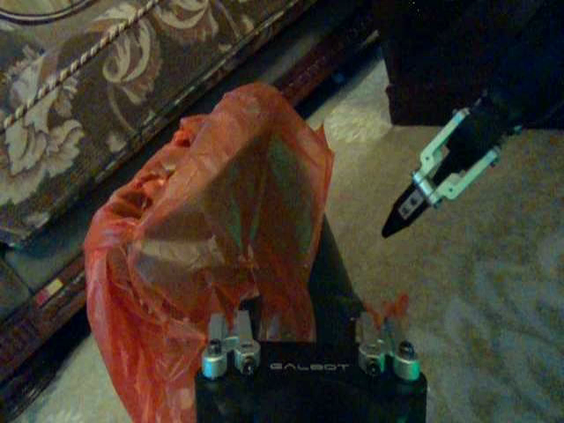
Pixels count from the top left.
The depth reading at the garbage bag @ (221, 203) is 212 mm.
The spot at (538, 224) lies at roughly 367 mm from the camera.
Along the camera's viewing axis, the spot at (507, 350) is 296 mm out.
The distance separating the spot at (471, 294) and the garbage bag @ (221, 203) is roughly 318 mm.
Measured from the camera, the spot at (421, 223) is 465 mm away.
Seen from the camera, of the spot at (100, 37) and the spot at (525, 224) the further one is the spot at (100, 37).
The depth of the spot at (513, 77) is 211 mm.
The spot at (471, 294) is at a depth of 351 mm.
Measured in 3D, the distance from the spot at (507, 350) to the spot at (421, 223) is 194 mm.
